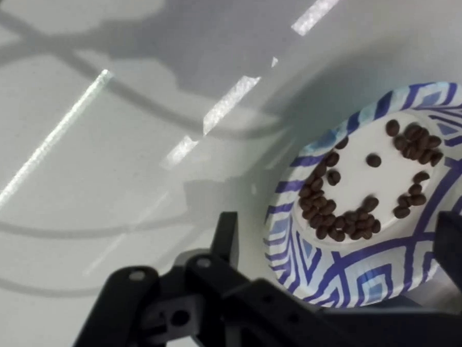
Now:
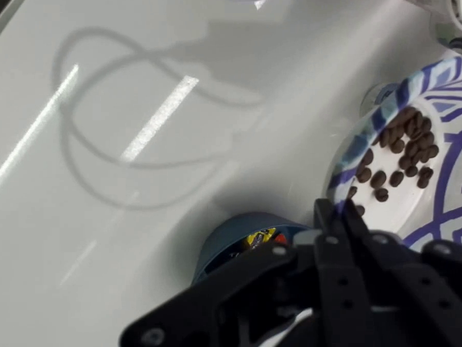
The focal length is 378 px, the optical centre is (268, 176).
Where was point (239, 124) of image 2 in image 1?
[389, 163]
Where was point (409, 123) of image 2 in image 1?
moved
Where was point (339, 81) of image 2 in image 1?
out of view
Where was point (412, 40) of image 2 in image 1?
out of view
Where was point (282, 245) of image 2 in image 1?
on the gripper
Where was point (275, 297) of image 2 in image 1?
on the gripper
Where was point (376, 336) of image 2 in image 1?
on the gripper
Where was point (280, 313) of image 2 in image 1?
on the gripper
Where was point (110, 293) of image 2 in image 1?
out of view
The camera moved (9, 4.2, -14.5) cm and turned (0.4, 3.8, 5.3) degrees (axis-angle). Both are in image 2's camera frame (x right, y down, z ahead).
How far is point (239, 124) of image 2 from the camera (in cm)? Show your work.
Same point in image 1: (389, 163)
Lens distortion: small
Corrected for the turn = (389, 163) rotated by (-0.4, -3.8, -5.3) degrees = (360, 156)
Shift in x = 360 - 239 = 121 px
Pixels from centre = 360 - 268 = 92 px
Depth = (focal length × move right - pixels from centre × move ahead) / shift = (378 × 9 - 92 × (-14.5)) / 121 = (3402 - (-1334)) / 121 = 4736 / 121 = 39.1 cm
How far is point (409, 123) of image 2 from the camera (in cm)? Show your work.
Same point in image 1: it moved, so can't triangulate
Estimated depth ≈ 18.9 cm
